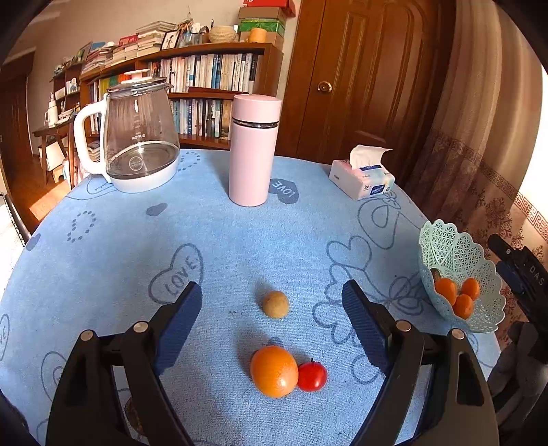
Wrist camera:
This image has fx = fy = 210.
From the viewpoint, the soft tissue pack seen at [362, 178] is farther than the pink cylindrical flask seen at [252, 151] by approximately 10.1 cm.
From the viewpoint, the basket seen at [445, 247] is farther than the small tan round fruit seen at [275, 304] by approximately 10.2 cm.
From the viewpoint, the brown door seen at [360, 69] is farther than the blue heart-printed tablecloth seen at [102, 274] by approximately 60.9 cm.
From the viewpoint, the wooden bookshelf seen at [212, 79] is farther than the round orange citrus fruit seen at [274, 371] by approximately 72.7 cm.
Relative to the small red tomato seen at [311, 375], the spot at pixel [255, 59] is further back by 62.0 cm.
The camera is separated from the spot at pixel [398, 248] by 30.0 cm.
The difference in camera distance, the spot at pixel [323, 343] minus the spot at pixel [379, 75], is -59.9 cm.
